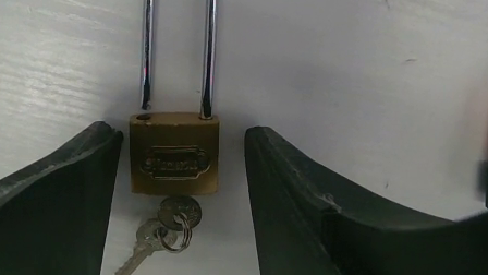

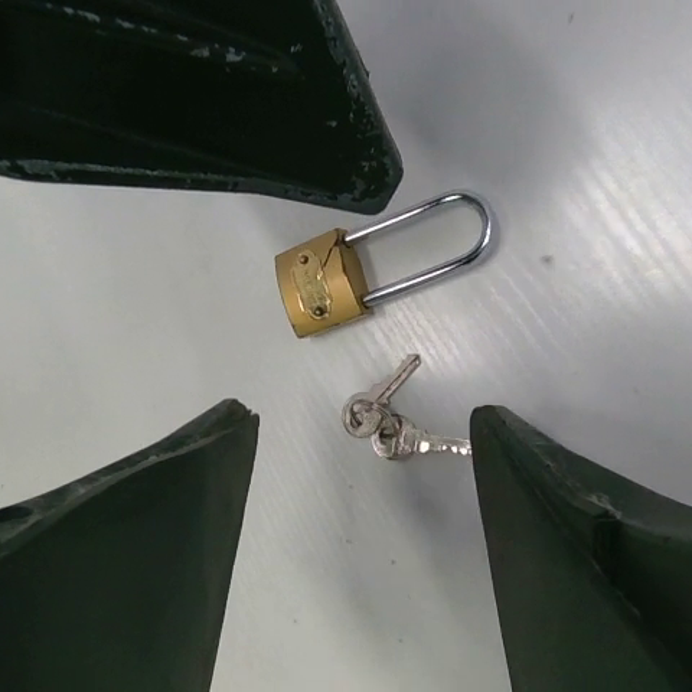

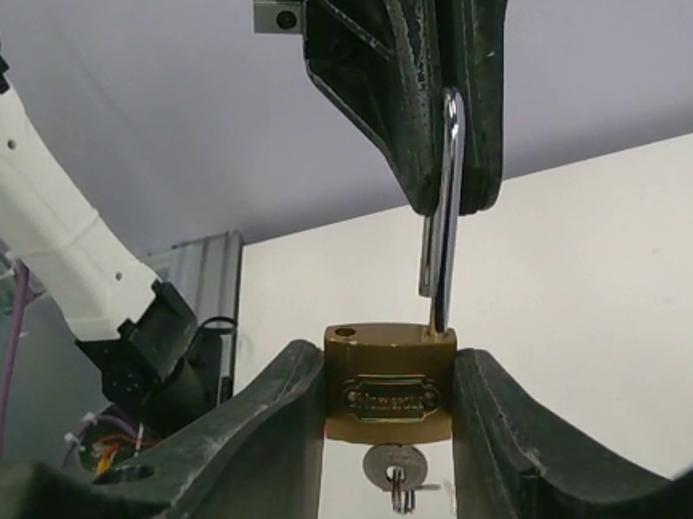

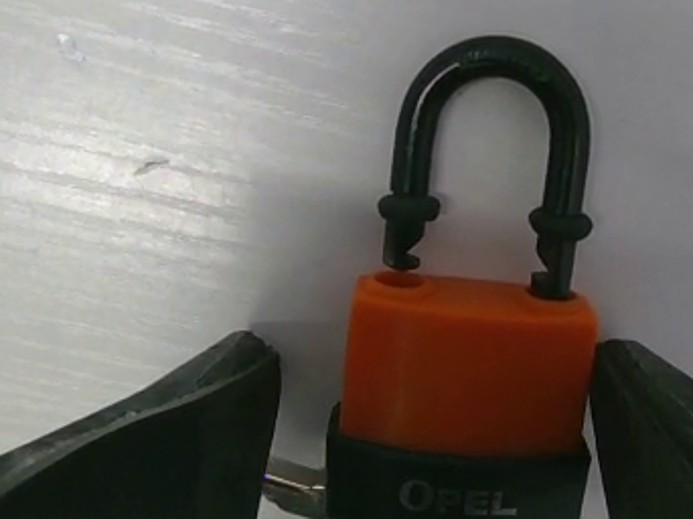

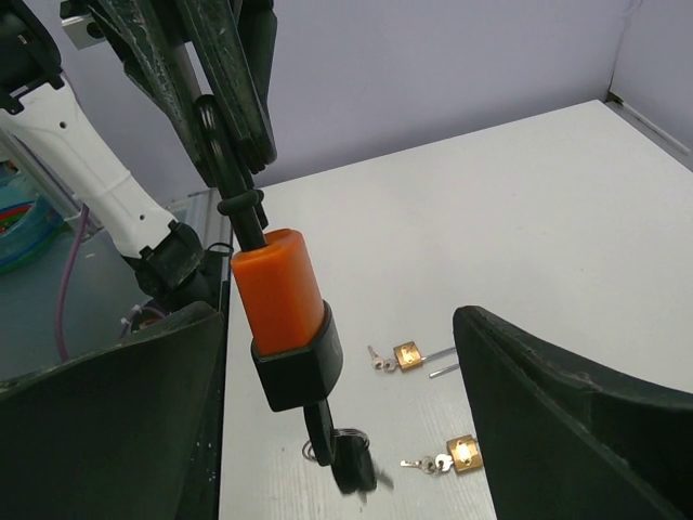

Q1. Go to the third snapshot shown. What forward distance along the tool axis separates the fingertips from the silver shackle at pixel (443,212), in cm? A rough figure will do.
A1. 2cm

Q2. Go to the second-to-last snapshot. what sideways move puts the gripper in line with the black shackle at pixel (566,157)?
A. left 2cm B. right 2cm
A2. B

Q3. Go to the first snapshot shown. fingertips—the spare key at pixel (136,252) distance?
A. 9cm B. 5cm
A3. B

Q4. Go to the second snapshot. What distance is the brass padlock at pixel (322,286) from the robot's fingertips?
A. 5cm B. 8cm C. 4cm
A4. A

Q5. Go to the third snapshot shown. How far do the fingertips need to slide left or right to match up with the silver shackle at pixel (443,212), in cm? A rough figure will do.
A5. Right 1cm

